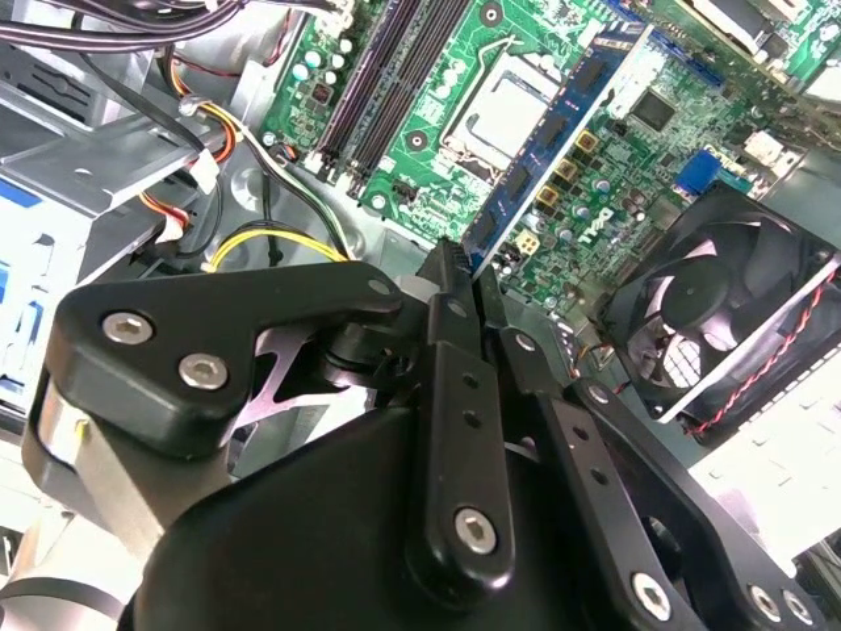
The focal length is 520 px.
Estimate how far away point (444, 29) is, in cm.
26.9
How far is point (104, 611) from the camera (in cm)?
38.6
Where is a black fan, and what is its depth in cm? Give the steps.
Pixel: (731, 262)
Edge pixels: (625, 367), (776, 217)
Apparent size = √((776 - 625)² + (367 - 217)²) = 213 px
Real size ≈ 9.3 cm
Depth = focal length × real size / apparent size = 520 × 9.3 / 213 = 22.7 cm
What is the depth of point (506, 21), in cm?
26.9
